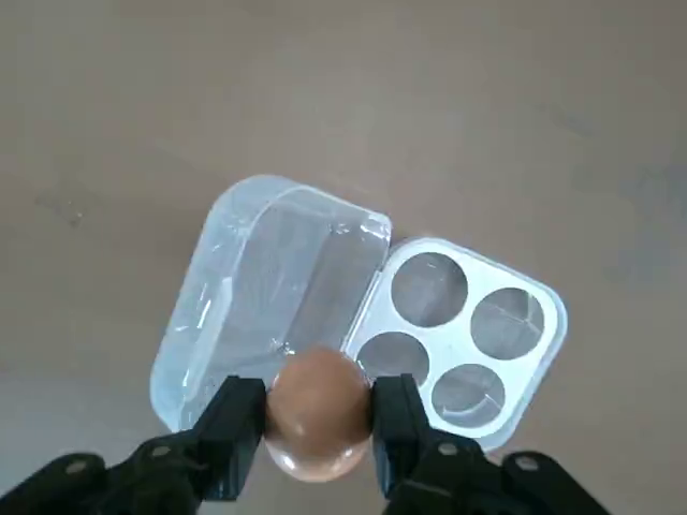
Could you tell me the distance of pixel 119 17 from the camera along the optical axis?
0.737 ft

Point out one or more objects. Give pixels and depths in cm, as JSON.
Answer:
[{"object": "egg", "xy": [316, 407], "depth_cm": 12.1}]

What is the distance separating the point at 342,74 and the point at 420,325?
145 mm

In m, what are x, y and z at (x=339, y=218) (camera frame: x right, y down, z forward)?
(-0.003, -0.021, 0.199)

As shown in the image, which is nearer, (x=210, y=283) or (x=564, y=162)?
(x=210, y=283)

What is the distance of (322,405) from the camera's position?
0.121m

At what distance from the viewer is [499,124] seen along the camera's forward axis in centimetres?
23.5

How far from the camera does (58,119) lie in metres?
0.233

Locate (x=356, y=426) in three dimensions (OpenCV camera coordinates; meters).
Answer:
(0.003, 0.049, 0.124)

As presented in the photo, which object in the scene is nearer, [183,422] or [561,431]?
[183,422]

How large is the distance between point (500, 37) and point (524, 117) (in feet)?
0.150

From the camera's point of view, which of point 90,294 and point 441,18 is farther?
point 90,294

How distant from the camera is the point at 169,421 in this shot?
13.6 centimetres

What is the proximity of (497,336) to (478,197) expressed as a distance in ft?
0.274

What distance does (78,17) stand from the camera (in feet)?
0.736

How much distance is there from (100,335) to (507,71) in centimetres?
28.5

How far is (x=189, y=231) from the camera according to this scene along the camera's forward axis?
0.243 m

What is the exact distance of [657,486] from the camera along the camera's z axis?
272 millimetres
